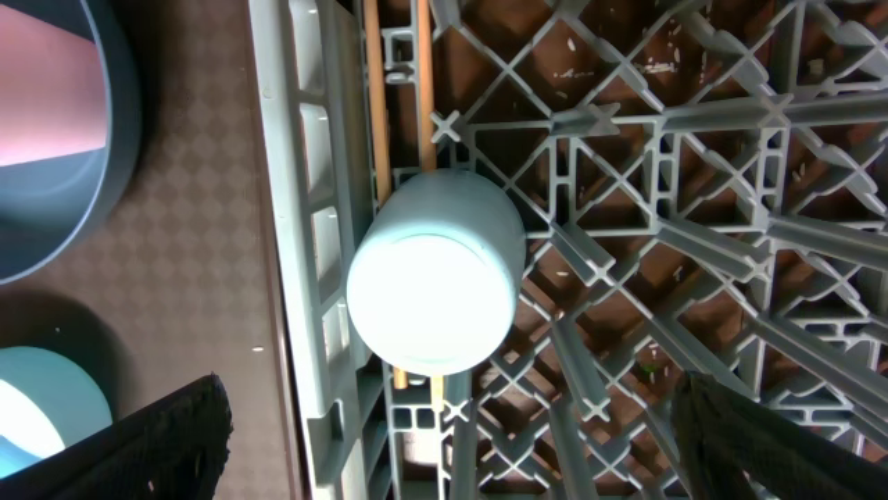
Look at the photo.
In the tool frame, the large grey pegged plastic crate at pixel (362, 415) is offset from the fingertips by 4 centimeters to the left, 10 centimeters down and 10 centimeters forward.
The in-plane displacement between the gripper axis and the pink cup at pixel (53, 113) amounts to 17 centimeters to the left and 4 centimeters up.
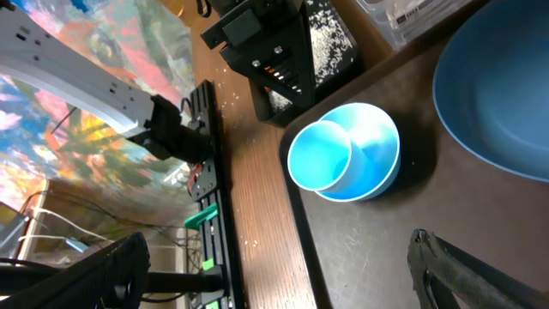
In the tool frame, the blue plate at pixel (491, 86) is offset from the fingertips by 23 centimeters to the right, 2 centimeters up and 22 centimeters forward.
